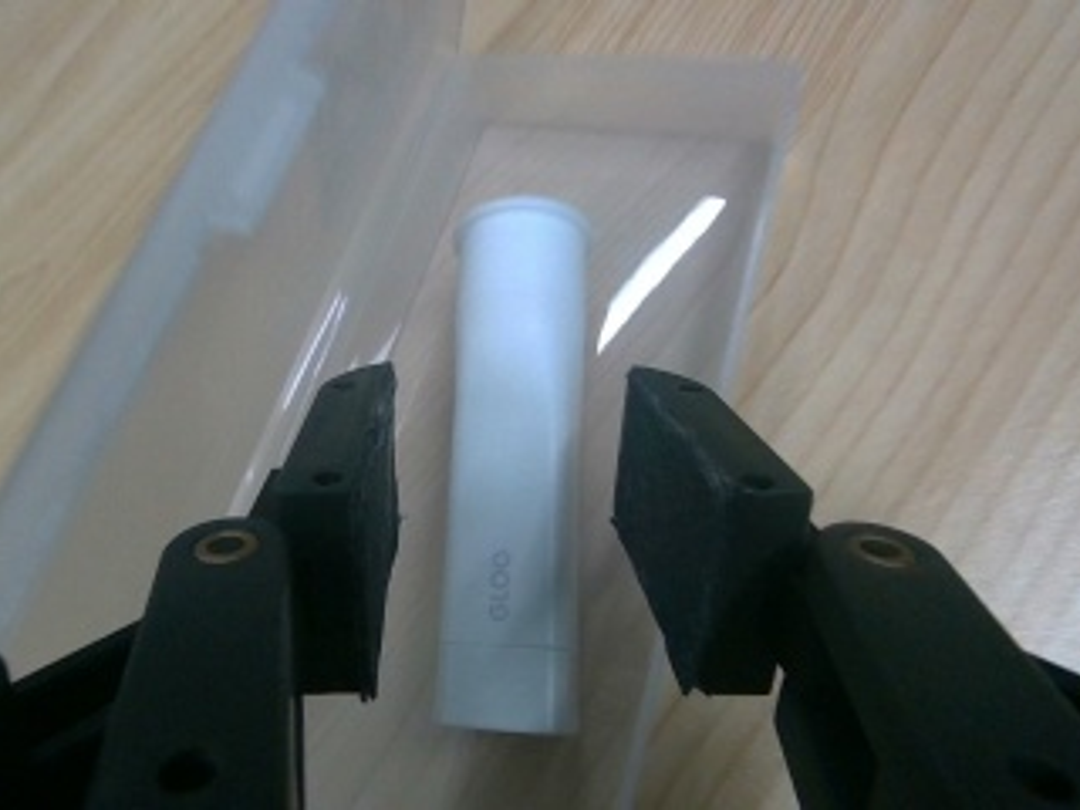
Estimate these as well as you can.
> Width of the white tube please.
It measures about 1.8 cm.
> What is the distance between the camera and the white tube?
The white tube sits about 11.3 cm away.
> Give an estimate of the overall length of the white tube.
Best guess, 9.7 cm.
